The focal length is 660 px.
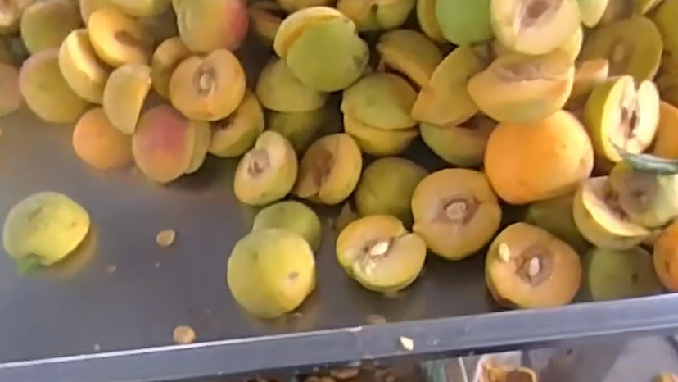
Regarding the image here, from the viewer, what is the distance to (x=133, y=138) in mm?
559

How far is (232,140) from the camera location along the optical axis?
21.99 inches

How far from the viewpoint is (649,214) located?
0.431m

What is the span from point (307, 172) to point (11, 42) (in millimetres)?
357

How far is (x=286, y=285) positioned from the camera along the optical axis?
45.9 cm

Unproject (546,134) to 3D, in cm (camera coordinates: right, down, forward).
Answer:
(14.2, -3.8, 44.9)

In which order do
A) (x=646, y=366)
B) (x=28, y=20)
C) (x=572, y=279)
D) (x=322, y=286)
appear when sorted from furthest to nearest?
(x=646, y=366)
(x=28, y=20)
(x=322, y=286)
(x=572, y=279)

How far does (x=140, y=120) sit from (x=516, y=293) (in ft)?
1.093

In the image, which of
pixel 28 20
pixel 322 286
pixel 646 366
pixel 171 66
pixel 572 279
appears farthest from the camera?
pixel 646 366

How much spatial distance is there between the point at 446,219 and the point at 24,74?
1.299 ft

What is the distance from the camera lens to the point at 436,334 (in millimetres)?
406

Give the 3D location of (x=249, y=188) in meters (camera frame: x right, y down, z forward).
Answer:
(-0.071, -0.001, 0.524)

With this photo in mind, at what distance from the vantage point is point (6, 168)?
59.5 centimetres

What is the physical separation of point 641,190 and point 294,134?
0.277 metres

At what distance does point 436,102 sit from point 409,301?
0.152m

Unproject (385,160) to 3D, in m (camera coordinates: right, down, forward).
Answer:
(0.037, -0.024, 0.521)

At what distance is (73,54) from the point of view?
0.558m

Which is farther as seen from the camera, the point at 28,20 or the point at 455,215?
the point at 28,20

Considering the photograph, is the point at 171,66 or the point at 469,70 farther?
the point at 171,66

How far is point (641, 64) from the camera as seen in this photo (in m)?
0.510

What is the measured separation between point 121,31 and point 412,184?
0.926ft

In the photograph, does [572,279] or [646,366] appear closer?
[572,279]

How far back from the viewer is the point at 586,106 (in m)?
0.481
